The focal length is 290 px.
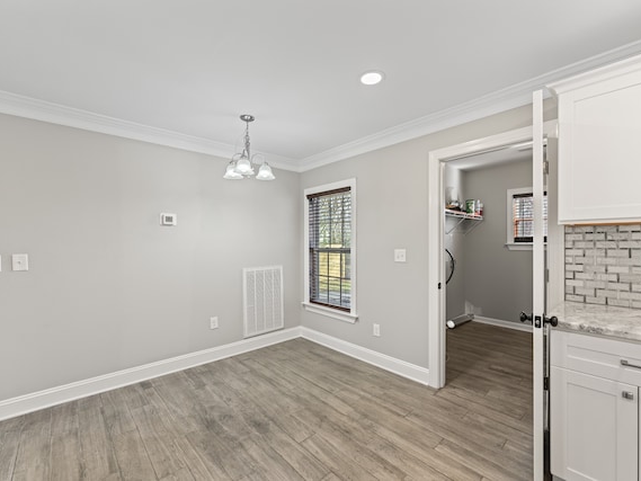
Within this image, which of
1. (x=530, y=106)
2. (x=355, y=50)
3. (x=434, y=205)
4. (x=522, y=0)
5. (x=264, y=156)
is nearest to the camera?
(x=522, y=0)

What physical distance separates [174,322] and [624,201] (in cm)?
366

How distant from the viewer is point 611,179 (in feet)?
5.10

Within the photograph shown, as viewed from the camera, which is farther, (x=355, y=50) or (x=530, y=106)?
(x=530, y=106)

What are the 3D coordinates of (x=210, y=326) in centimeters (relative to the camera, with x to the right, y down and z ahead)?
(-125, 97, 335)

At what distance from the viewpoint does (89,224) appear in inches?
104

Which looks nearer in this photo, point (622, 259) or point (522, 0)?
point (522, 0)

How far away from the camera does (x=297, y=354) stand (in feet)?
11.5

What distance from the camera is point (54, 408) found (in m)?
2.41

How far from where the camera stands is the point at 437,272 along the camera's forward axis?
105 inches

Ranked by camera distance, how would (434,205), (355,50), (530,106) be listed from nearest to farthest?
(355,50)
(530,106)
(434,205)

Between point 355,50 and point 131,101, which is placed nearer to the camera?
point 355,50

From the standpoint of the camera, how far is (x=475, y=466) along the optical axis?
1.73m

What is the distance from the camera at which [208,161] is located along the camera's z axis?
3354 mm

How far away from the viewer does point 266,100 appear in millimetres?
2356

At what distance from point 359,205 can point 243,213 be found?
142cm

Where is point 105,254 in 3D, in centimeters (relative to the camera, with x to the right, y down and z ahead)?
(-198, 12, 272)

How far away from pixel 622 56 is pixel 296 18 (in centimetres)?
193

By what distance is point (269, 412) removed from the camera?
2323 millimetres

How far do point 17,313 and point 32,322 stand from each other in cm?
12

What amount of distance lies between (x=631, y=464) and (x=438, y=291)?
151cm

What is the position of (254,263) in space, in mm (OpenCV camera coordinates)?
(-838, 285, 3722)

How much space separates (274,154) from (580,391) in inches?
140
